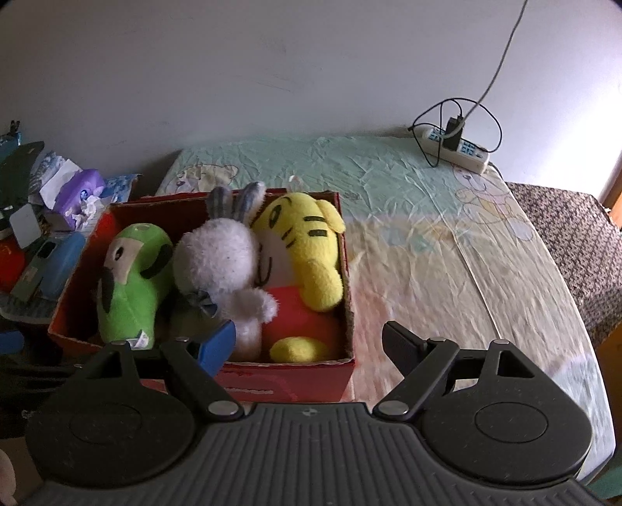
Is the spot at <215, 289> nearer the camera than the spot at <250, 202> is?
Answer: yes
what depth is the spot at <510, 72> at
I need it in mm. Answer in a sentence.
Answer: Relative to the camera, the spot at <510, 72> sits at a depth of 492 mm.
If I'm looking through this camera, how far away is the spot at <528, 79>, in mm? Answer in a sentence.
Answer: The camera sees the spot at <528, 79> at a depth of 496 mm.
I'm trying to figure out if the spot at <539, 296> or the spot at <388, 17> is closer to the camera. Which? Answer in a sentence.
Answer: Comparing the spot at <539, 296> and the spot at <388, 17>, the smaller distance from the camera belongs to the spot at <539, 296>.
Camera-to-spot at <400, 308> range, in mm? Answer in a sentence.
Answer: The distance between the lens and the spot at <400, 308> is 356 mm.
